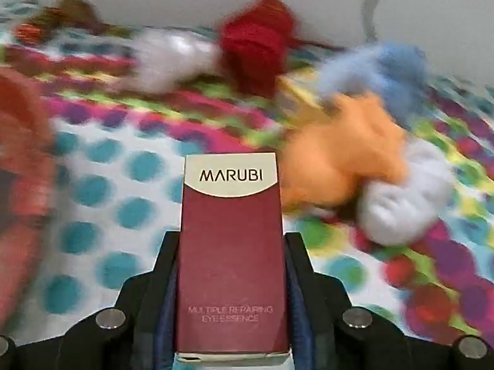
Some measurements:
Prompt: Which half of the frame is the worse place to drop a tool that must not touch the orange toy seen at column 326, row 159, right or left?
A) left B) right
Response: B) right

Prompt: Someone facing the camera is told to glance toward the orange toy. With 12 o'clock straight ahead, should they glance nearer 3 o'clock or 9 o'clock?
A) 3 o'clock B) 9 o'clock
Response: B) 9 o'clock

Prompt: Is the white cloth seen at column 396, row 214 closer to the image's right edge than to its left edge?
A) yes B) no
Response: A) yes

